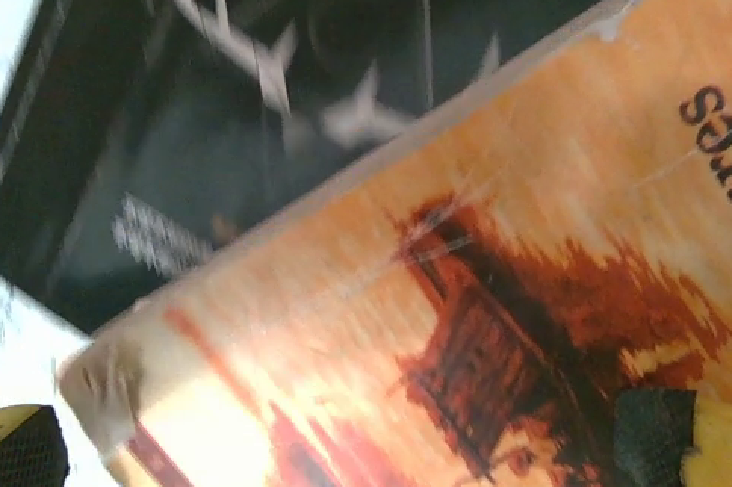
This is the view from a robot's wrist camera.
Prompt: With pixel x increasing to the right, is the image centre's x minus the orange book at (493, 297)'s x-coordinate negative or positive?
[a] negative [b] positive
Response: a

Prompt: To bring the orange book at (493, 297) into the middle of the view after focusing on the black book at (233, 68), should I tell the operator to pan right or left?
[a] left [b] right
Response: b

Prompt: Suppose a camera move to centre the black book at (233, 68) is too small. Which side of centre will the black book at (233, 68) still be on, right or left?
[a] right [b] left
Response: b

